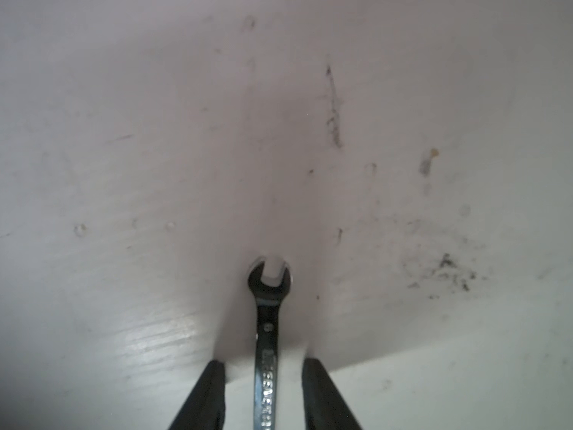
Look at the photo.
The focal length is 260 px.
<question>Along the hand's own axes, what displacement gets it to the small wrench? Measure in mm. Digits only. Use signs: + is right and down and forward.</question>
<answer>(2, -29, 5)</answer>
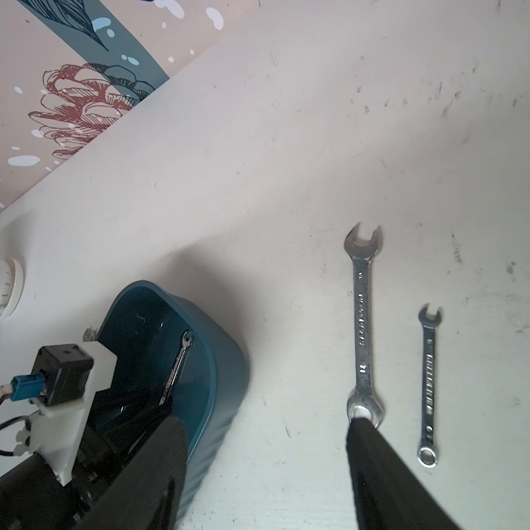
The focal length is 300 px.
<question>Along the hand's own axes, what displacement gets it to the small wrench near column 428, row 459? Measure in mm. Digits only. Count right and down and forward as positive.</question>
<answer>(110, 113, 63)</answer>
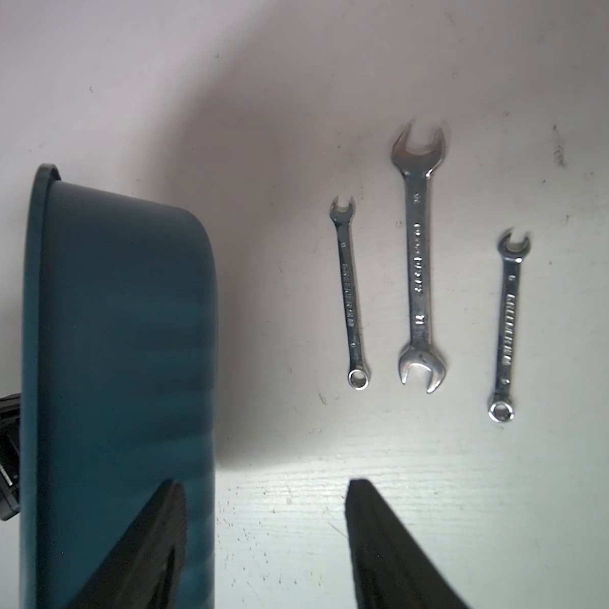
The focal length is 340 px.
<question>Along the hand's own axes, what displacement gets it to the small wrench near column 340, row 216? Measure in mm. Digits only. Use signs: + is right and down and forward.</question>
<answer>(51, -32, 169)</answer>
